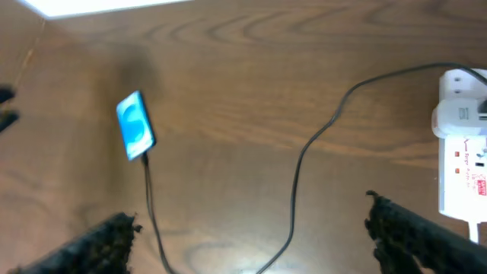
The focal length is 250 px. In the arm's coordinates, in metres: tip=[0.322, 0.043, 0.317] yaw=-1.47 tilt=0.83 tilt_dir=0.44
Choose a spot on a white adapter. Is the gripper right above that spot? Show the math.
White adapter: at (459, 119)
Spot straight below the gripper: (313, 224)
Error right in the picture ≈ 0.193 m
Error up in the picture ≈ 0.126 m
Picture right, in the arm's axes = (cos(yaw), sin(yaw)) = (cos(-1.47), sin(-1.47)) = (0.101, -0.995)
Picture up, in the arm's axes = (-sin(yaw), cos(yaw)) = (0.995, 0.101)
Move = error right × picture right + error up × picture up = 0.193 × (0.101, -0.995) + 0.126 × (0.995, 0.101) = (0.145, -0.179) m
Target = tip + move = (0.322, 0.043) + (0.145, -0.179) = (0.467, -0.136) m
Length of the move = √(0.145² + (-0.179)²) = 0.230 m
Lined up (within 0.02 m)? 0.230 ≥ 0.02, so no
